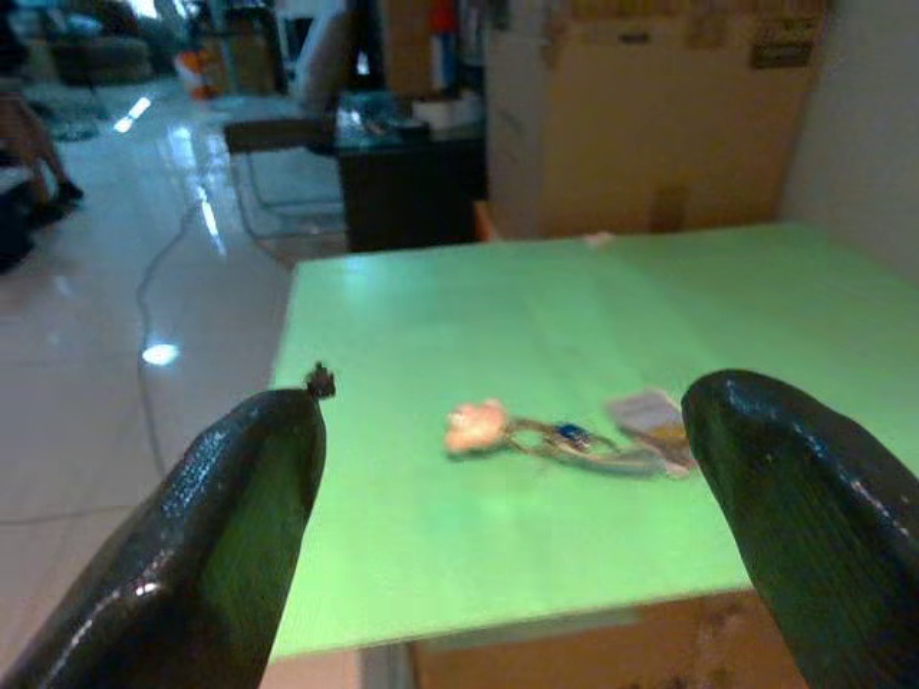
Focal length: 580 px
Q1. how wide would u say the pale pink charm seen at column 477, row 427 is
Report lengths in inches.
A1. 1.5 in or so.

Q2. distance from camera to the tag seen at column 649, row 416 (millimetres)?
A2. I'd estimate 387 mm.

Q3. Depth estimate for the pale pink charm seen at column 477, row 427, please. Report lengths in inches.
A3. The camera is 14.8 in from the pale pink charm seen at column 477, row 427.

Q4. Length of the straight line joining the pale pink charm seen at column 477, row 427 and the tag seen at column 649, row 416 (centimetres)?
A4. Roughly 11.6 cm.

